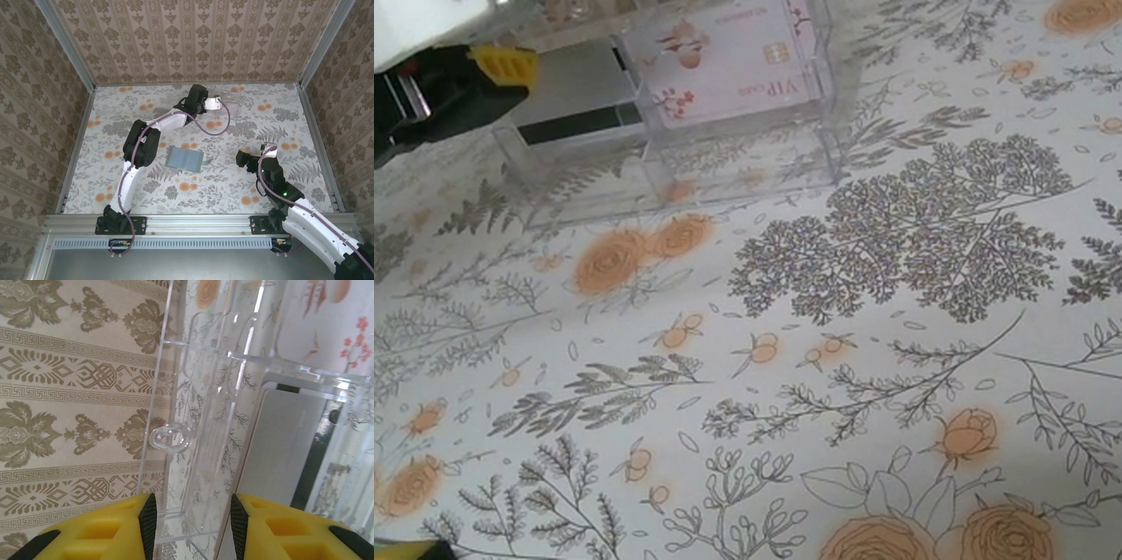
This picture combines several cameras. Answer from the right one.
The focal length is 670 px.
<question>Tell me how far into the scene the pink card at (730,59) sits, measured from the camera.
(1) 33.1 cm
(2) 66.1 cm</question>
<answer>(1) 33.1 cm</answer>
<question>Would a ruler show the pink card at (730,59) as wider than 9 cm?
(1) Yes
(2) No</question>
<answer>(2) No</answer>
